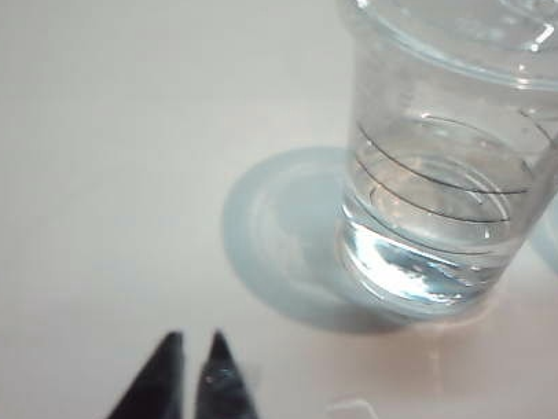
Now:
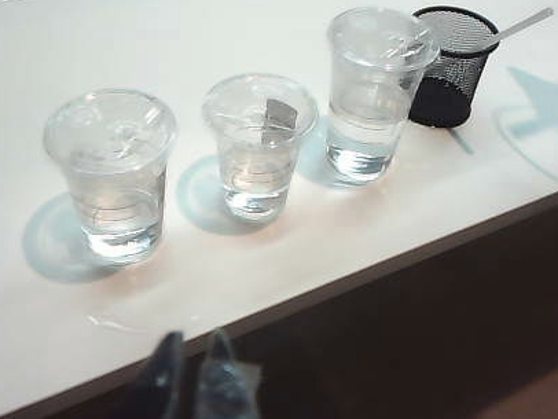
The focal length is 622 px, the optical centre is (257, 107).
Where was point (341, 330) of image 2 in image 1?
out of view
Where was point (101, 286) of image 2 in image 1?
[365, 351]
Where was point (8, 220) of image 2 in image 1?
[208, 167]
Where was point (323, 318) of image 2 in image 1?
out of view
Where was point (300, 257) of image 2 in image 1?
out of view
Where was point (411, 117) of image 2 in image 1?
out of view
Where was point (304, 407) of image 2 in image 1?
out of view
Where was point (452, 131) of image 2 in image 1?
out of view
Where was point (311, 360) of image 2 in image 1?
out of view
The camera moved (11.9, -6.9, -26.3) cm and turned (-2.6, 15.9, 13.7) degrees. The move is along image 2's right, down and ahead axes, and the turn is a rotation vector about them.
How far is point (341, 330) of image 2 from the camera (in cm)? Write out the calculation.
Same point in image 1: out of view, so can't triangulate
Estimated depth ≈ 129.5 cm
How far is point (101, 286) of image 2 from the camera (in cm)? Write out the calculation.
Same point in image 1: (365, 351)
Lens distortion: small
With the camera's turn undone = (365, 351) rotated by (2.6, -15.9, -13.7) degrees = (242, 303)
Shift in x = 242 − 101 = 141 px
Pixels from centre = 242 − 257 = -15 px
Depth = (focal length × move right − pixels from centre × move ahead) / shift = (622 × 11.9 − (-15) × (-26.3)) / 141 = (7401.8 − 394.5) / 141 = 7007.3 / 141 = 49.7 cm
